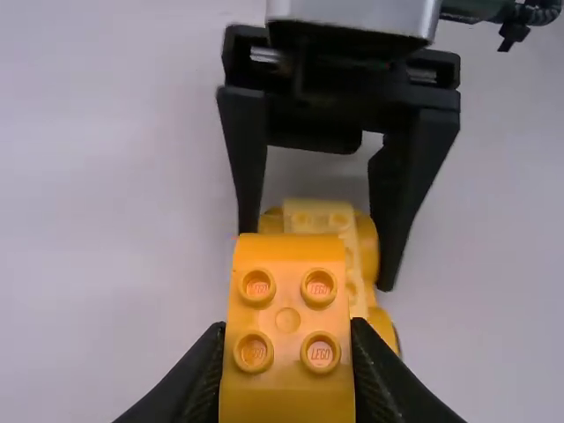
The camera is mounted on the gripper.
Is the spot at (x=189, y=233) or is the orange block at pixel (x=289, y=300) the farther one from the camera?

The spot at (x=189, y=233).

Is it the spot at (x=14, y=243) or the spot at (x=484, y=107) that's closer to the camera?

The spot at (x=14, y=243).

How much further from the lens than the spot at (x=244, y=212) is the spot at (x=486, y=216)? Answer in cm.

Approx. 5.9 cm.

Guess how far the spot at (x=515, y=114) is from the lens. Answer in cm.

Approx. 25.4 cm.

